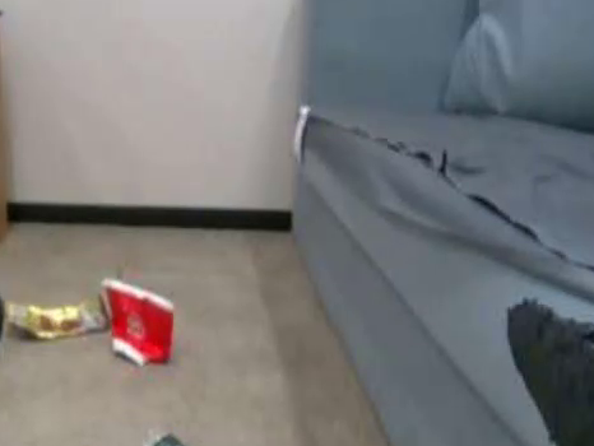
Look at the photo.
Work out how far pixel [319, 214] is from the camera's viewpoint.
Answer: 133.8 centimeters
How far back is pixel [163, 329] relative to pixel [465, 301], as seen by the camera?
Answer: 41.3 centimeters
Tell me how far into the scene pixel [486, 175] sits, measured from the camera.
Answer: 80.1 centimeters
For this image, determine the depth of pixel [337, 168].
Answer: 117.5 centimeters
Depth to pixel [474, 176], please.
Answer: 78.7 centimeters
